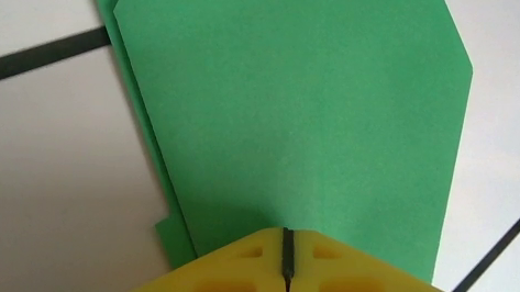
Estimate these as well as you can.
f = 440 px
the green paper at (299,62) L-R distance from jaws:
0.1 inches to the right
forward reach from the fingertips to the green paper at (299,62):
1.0 inches
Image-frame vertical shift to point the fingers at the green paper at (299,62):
up
